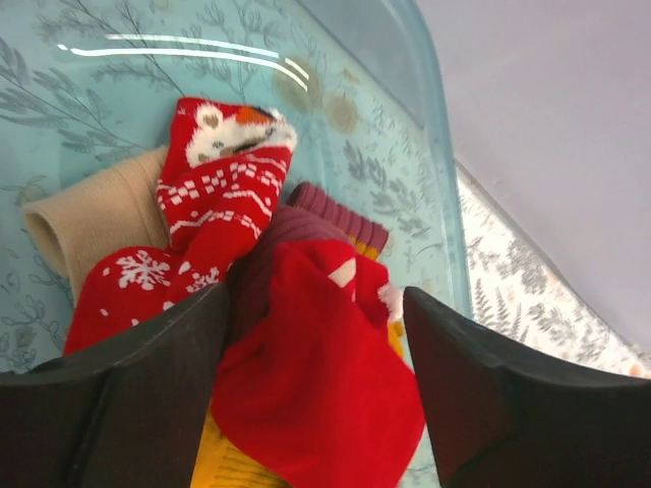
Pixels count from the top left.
the red sock @ (315,386) fingertip range (m) ... 0.04
